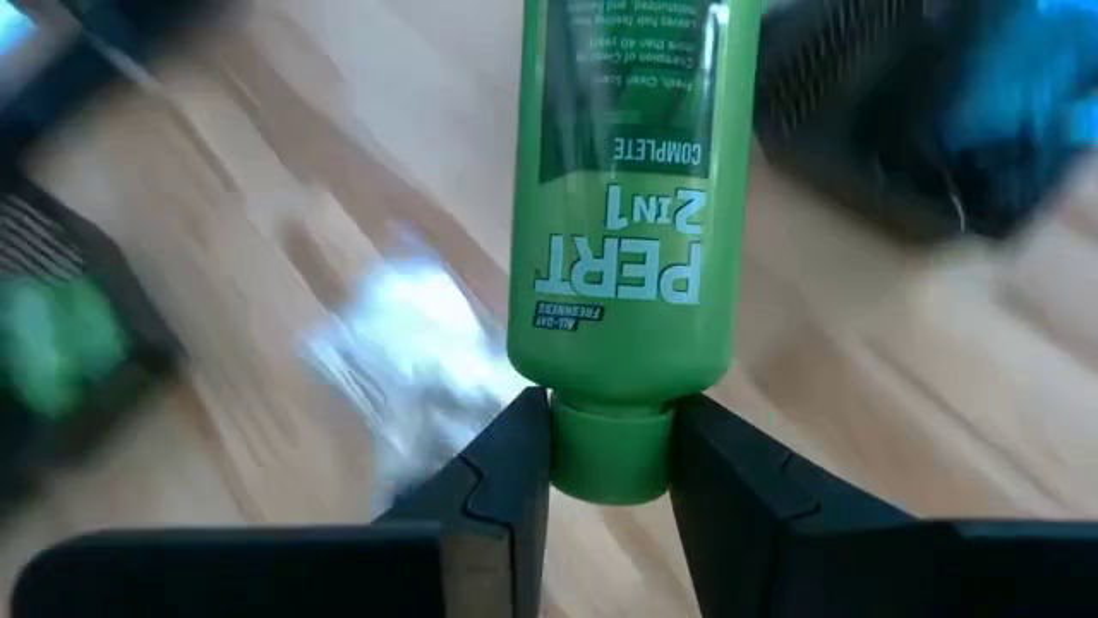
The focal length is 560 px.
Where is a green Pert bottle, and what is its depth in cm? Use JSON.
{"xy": [639, 66], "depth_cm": 8.3}
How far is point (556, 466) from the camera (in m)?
0.096
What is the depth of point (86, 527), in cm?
30.9
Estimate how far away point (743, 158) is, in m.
0.091
